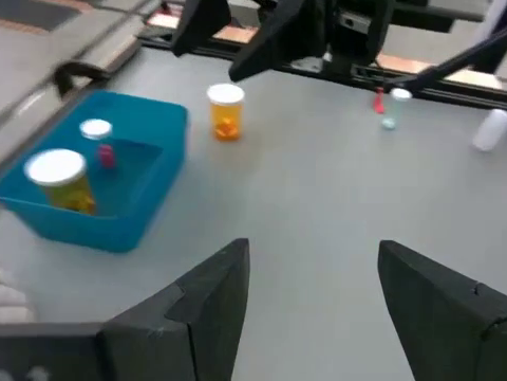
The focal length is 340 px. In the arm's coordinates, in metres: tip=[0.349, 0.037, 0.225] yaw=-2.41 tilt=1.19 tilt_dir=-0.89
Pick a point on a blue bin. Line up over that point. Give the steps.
Blue bin: at (139, 201)
Going straight down, the gripper lands: below the image
Gap right in the image ≈ -0.130 m
Gap up in the image ≈ 0.164 m
Image right, in the arm's axes = (cos(yaw), sin(yaw)) = (cos(-2.41), sin(-2.41)) = (-0.744, -0.668)
Image up, in the arm's axes = (-sin(yaw), cos(yaw)) = (0.668, -0.744)
Move = gap right × image right + gap up × image up = -0.130 × (-0.744, -0.668) + 0.164 × (0.668, -0.744) = (0.206, -0.035) m
Target = tip + move = (0.349, 0.037) + (0.206, -0.035) = (0.555, 0.002) m
Length of the move = √(0.206² + (-0.035)²) = 0.209 m
Lined up before the move (within 0.02 m)? 0.209 ≥ 0.02, so no
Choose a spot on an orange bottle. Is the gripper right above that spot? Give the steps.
Orange bottle: at (226, 109)
Going straight down, the gripper lands: below the image
Gap right in the image ≈ -0.071 m
Gap up in the image ≈ 0.341 m
Image right, in the arm's axes = (cos(yaw), sin(yaw)) = (cos(-2.41), sin(-2.41)) = (-0.744, -0.668)
Image up, in the arm's axes = (-sin(yaw), cos(yaw)) = (0.668, -0.744)
Move = gap right × image right + gap up × image up = -0.071 × (-0.744, -0.668) + 0.341 × (0.668, -0.744) = (0.281, -0.206) m
Target = tip + move = (0.349, 0.037) + (0.281, -0.206) = (0.630, -0.169) m
Length of the move = √(0.281² + (-0.206)²) = 0.348 m
Lined up (within 0.02 m)? 0.348 ≥ 0.02, so no
